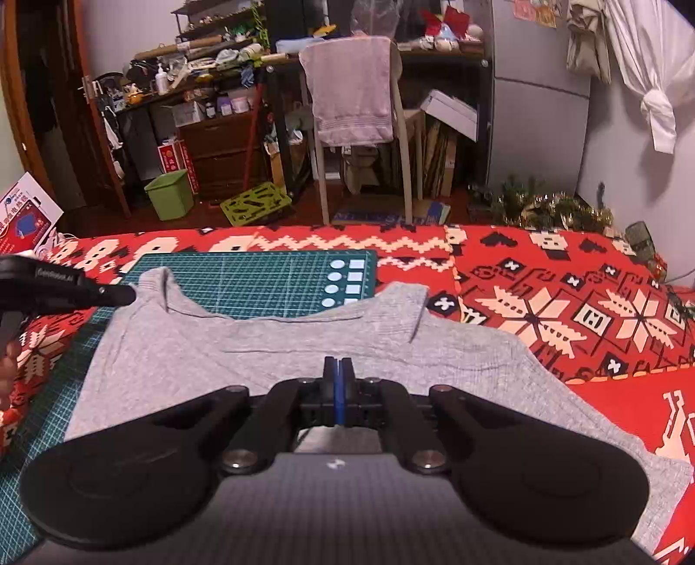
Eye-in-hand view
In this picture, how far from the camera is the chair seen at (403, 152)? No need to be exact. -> 104 centimeters
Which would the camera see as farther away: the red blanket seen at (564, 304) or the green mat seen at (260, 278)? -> the green mat
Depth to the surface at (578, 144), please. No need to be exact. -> 111 centimeters
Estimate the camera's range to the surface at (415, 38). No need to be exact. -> 126 centimeters
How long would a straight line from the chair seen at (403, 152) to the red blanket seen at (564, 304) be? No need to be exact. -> 94 centimeters
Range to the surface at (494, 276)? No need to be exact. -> 28 centimeters
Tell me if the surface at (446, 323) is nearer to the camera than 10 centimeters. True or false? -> false
